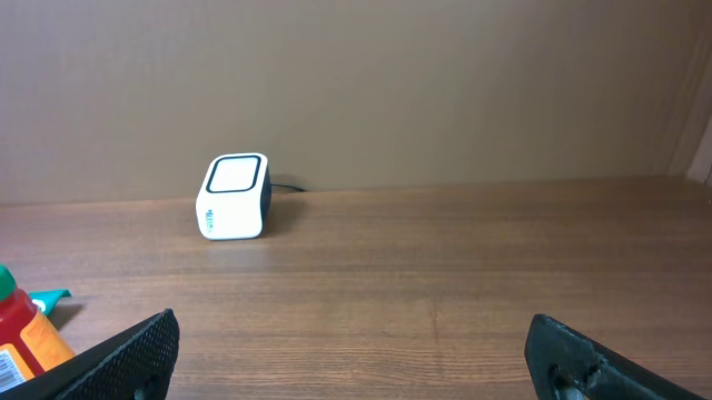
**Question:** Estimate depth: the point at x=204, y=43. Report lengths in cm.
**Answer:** Around 54.8 centimeters.

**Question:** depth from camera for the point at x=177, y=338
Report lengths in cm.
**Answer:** Close to 9.7 centimeters.

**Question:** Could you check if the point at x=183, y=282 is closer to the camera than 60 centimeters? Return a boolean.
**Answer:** true

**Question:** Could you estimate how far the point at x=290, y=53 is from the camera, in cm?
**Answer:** Estimated at 55.2 centimeters.

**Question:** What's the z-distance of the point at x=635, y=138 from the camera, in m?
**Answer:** Looks like 0.603 meters.

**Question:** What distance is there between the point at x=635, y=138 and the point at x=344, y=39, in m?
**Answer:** Roughly 0.513 meters.

